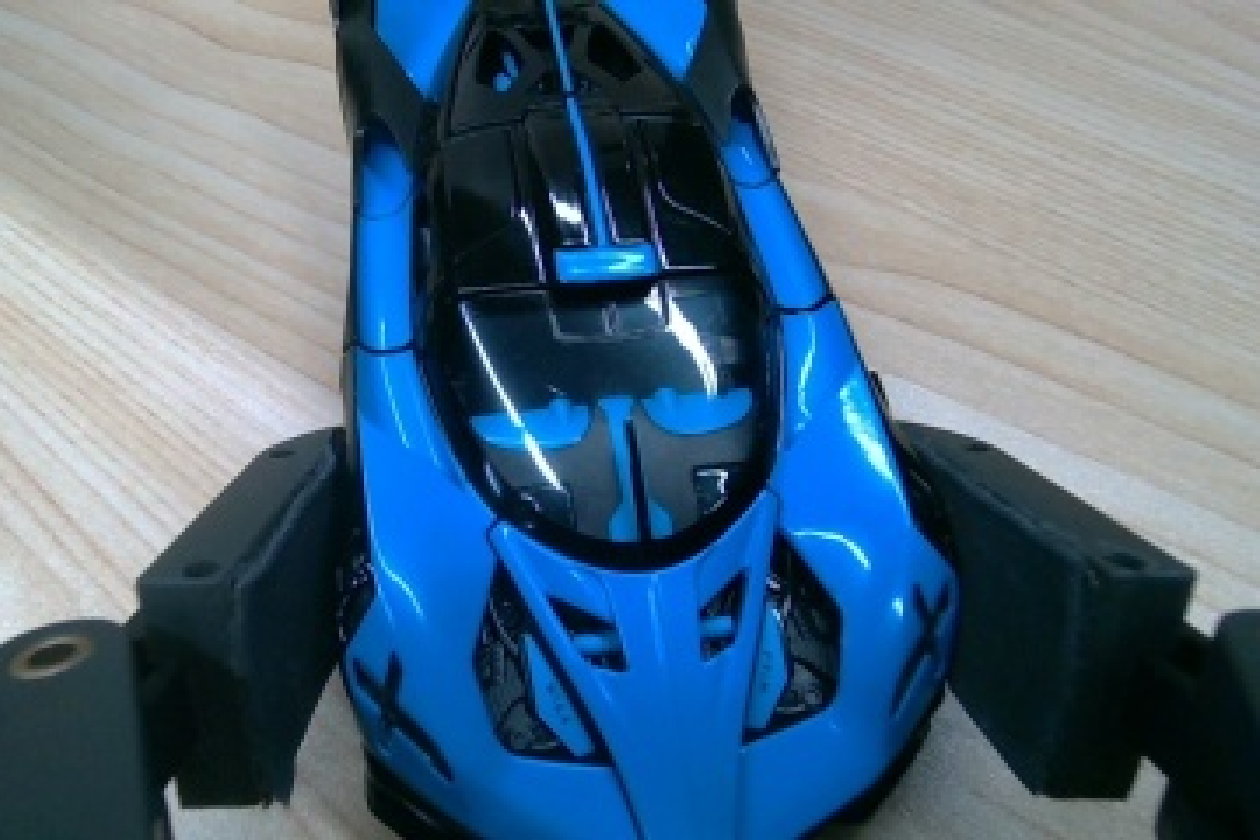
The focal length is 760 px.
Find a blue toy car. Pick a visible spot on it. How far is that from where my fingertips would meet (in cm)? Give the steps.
Where the fingertips would meet: pixel (612, 464), depth ≈ 11.2 cm
Blue toy car: pixel (649, 610), depth ≈ 7.0 cm
Ahead = object depth − fingertip depth = 7.0 − 11.2 = -4.2 cm
Right of the fingertips ≈ 0.0 cm
Down from the fingertips ≈ 1.1 cm
Straight-line distance = √(ahead² + right² + down²) = √((-4.2)² + 0.0² + 1.1²) = 4.3 cm
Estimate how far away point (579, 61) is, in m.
0.092
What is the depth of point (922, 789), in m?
0.093
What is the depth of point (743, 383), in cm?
7.8
